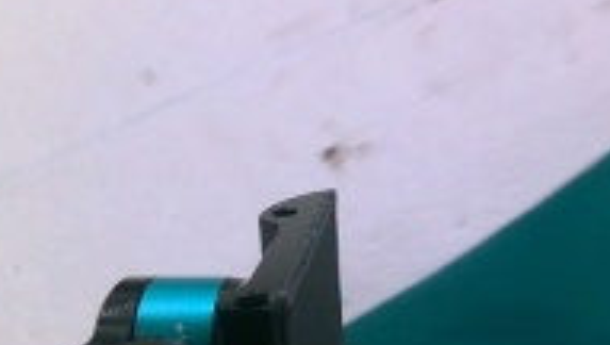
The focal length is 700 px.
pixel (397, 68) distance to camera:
0.207 metres.
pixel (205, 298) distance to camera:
0.086 metres.
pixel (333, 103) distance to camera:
0.199 metres.
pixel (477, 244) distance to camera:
0.170 metres.
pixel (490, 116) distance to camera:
0.196 metres.
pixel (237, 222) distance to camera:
0.175 metres.
